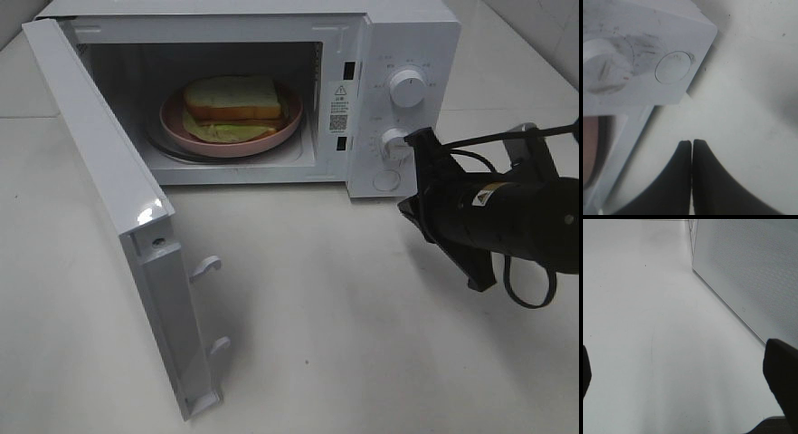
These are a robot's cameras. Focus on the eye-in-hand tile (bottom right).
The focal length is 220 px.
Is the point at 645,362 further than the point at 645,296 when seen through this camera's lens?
No

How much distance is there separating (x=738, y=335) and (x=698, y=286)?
151 mm

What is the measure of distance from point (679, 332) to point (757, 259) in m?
0.192

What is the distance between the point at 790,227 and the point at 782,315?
0.424 ft

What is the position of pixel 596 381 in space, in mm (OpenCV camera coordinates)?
(-155, 91, 361)

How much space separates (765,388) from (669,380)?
0.163 meters

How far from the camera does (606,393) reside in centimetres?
35.3

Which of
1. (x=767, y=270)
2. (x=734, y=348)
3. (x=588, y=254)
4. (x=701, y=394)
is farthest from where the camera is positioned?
(x=588, y=254)

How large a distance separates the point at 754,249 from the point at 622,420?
0.326 meters

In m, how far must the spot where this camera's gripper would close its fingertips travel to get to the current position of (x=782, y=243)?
0.258

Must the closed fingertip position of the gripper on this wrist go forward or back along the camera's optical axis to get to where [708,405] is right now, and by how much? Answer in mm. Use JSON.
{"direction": "forward", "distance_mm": 239}

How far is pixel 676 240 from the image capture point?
614 millimetres

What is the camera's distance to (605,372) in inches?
14.67

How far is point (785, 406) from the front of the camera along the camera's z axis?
0.110 metres

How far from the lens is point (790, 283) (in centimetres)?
31.5

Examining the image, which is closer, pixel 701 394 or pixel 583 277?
pixel 701 394

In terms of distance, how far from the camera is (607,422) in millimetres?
330

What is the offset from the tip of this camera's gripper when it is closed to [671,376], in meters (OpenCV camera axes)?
(-0.025, 0.060, 0.259)

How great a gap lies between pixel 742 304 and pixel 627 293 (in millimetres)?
246

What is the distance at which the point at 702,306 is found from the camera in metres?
0.481

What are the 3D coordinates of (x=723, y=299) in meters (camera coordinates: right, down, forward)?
(0.070, -0.059, 0.479)

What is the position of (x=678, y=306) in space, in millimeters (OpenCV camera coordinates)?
(-26, -44, 474)

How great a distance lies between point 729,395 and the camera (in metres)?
0.374

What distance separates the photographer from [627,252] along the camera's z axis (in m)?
0.563

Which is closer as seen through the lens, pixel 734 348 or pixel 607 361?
pixel 607 361

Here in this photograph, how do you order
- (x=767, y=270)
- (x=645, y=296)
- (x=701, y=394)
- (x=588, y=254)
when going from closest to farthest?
(x=767, y=270)
(x=701, y=394)
(x=645, y=296)
(x=588, y=254)

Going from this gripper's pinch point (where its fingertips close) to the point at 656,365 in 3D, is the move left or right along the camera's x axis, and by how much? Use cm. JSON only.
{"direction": "left", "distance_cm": 5.3}
